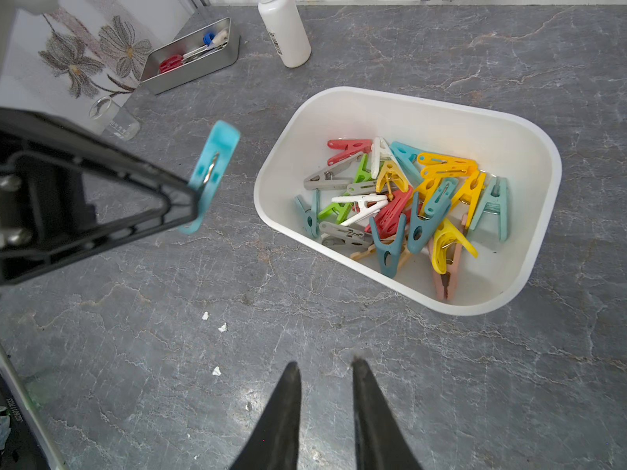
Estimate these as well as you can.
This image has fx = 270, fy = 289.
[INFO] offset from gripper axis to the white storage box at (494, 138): right by 5.9 inches, up by 2.0 inches
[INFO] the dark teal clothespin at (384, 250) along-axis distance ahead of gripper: 5.8 inches
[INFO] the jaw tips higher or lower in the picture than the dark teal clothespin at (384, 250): lower
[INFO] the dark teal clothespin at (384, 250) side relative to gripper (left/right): right
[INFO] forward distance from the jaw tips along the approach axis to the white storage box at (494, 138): 7.1 inches
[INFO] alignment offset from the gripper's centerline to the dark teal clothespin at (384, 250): right by 2.2 inches, down by 1.5 inches
